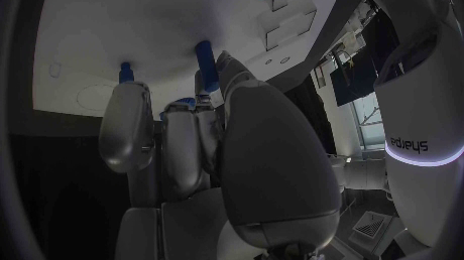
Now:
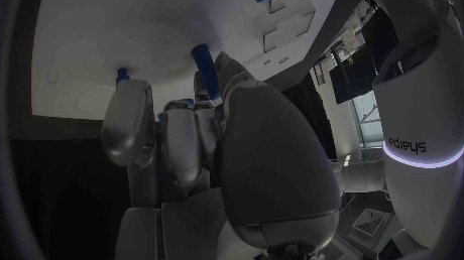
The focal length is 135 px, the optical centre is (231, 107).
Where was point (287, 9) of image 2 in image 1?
[290, 7]
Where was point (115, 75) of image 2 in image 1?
[118, 69]
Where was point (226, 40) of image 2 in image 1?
[229, 38]
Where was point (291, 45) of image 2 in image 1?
[292, 45]
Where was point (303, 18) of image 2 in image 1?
[304, 17]
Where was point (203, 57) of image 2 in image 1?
[205, 55]
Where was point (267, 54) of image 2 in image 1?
[269, 53]
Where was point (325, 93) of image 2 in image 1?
[326, 95]
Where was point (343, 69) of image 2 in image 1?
[344, 71]
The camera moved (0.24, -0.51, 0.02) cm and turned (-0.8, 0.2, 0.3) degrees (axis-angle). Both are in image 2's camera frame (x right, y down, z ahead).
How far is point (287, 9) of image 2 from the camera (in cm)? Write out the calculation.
Match in image 1: (290, 7)
Lens distortion: too large to triangulate
Estimated depth ≈ 12.5 cm
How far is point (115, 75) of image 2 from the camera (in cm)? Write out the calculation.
Match in image 1: (118, 69)
Lens distortion: too large to triangulate
Estimated depth ≈ 9.7 cm
